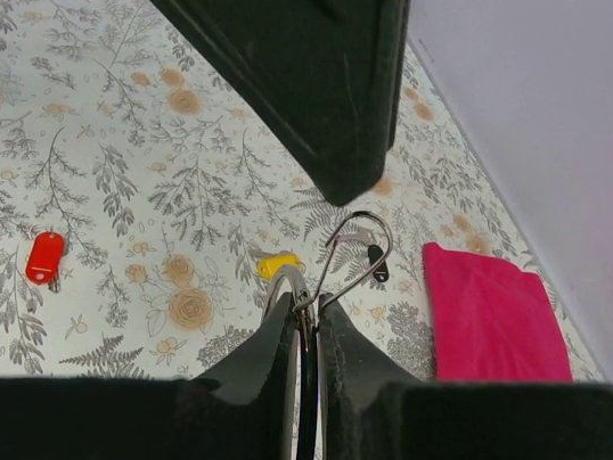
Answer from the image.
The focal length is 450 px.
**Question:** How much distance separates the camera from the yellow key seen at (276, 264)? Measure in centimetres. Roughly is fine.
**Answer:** 46 centimetres

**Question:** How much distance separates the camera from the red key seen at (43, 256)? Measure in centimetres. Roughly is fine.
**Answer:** 37 centimetres

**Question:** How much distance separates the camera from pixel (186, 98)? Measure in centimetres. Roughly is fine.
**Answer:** 54 centimetres

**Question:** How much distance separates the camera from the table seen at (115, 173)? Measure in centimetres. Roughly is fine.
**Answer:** 45 centimetres

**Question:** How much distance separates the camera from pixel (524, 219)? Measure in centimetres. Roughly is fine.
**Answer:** 71 centimetres

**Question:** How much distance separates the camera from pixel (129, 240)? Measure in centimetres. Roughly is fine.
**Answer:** 41 centimetres

